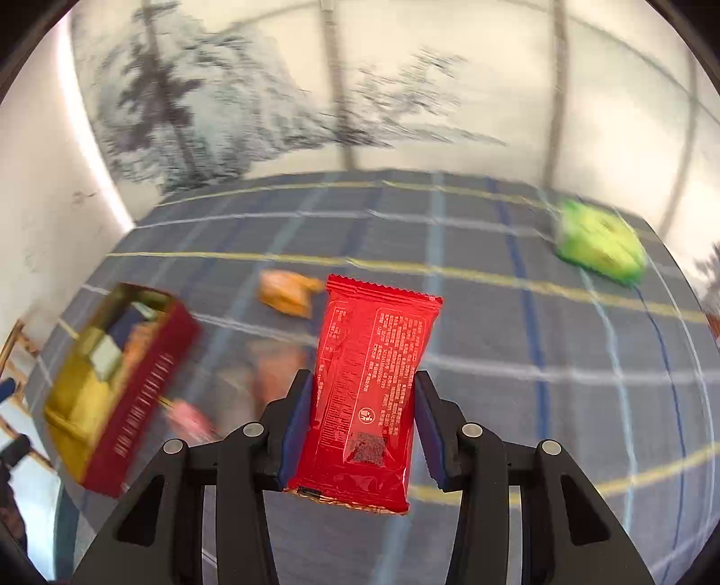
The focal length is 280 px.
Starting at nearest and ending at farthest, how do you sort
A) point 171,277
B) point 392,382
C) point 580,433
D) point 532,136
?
point 392,382, point 580,433, point 171,277, point 532,136

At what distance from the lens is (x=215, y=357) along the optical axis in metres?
0.247

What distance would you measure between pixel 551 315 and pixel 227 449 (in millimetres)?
292

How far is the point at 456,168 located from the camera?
56.9 centimetres

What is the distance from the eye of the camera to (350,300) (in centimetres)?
13.9

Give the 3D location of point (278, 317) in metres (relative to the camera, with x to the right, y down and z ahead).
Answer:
(-0.085, 0.013, 0.273)

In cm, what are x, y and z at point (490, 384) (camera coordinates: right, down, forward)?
(10.5, 6.5, 20.2)

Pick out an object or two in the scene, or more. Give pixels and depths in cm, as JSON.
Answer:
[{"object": "red snack packet", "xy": [365, 396], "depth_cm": 10.8}, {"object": "gold tin", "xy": [135, 387], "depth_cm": 18.3}]

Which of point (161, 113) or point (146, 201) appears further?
point (146, 201)

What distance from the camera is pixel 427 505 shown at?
14.8 centimetres

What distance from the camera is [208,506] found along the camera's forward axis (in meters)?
0.149

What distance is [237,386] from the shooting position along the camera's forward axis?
8.81 inches

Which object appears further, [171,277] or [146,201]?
[146,201]

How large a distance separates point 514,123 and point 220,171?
79.4cm

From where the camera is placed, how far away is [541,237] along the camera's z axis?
1.057 feet

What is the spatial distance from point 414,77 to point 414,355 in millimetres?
606

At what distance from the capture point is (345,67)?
0.447m

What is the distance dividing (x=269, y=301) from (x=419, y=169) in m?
0.513
